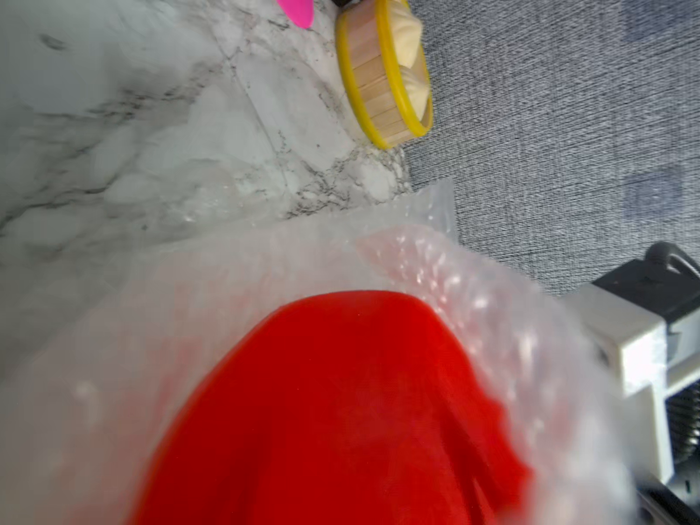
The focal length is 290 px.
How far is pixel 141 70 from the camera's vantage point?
15.0 centimetres

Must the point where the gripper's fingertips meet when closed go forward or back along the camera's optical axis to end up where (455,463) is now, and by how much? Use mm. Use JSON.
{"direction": "back", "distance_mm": 24}

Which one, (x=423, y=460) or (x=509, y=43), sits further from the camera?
(x=509, y=43)

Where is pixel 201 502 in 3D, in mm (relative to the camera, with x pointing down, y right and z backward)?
(50, -33, -64)

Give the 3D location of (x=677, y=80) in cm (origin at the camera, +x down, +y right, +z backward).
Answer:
(-22.7, 43.4, -39.0)

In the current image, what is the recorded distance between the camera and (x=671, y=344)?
3.85 inches

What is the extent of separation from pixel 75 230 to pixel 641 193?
63.6 cm

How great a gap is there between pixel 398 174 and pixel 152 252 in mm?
385

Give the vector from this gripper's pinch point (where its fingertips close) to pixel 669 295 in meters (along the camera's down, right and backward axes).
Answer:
(-0.042, 0.107, -0.003)

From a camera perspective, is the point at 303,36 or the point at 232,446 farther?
the point at 303,36

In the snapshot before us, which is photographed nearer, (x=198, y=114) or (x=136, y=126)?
(x=136, y=126)

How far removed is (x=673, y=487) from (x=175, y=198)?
0.254 meters

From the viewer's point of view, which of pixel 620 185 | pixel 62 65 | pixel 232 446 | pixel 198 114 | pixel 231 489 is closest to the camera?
pixel 231 489

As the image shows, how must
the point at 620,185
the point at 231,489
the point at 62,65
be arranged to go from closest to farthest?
the point at 231,489, the point at 62,65, the point at 620,185

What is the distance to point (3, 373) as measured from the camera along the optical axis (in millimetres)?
98

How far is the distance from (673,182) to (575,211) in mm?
117

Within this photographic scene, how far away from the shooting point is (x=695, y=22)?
14.58 inches

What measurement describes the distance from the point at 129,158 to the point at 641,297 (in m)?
0.218

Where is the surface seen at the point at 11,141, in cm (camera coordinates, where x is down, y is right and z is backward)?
(-4.1, -12.3, -10.7)

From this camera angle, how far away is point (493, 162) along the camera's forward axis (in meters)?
0.511

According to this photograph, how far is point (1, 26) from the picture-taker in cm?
10.9

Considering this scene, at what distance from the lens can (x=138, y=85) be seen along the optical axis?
0.483 ft

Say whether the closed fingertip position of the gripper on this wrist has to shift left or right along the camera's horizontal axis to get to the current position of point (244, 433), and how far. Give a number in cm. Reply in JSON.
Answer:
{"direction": "left", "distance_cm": 3.7}

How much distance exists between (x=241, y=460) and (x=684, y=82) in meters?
0.625

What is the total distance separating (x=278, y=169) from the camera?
8.94 inches

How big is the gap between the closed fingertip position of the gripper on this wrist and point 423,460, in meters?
0.029

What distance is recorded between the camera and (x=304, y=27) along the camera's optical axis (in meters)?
0.281
